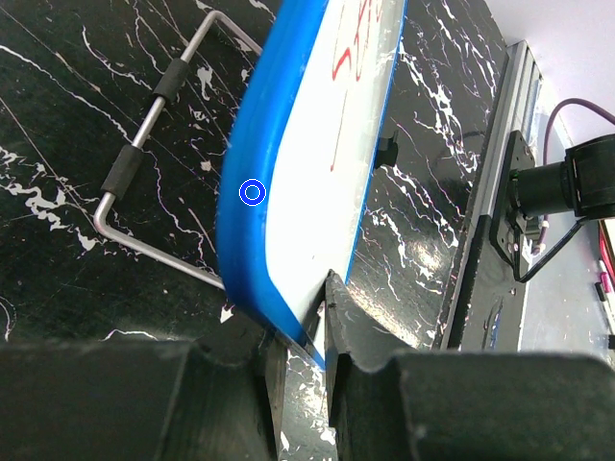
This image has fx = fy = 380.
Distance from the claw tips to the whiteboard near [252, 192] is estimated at 106 mm.
